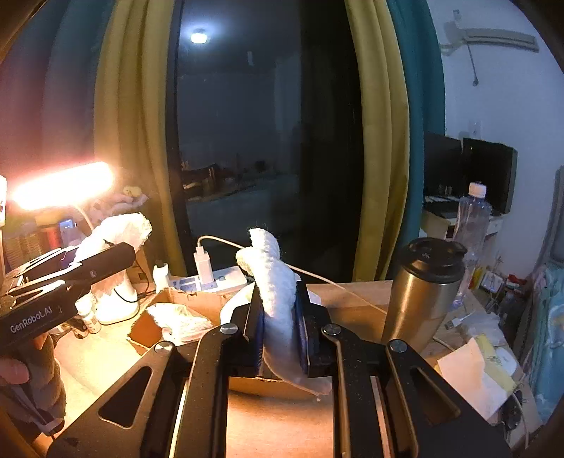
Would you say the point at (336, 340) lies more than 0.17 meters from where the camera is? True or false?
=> false
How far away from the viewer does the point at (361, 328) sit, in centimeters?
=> approx. 31.1 centimeters
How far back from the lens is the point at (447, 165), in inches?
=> approx. 40.7 inches
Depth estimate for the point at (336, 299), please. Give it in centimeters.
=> approx. 38.7 centimeters
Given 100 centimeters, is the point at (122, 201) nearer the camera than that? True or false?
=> true
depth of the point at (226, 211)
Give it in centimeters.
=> approx. 78.7 centimeters
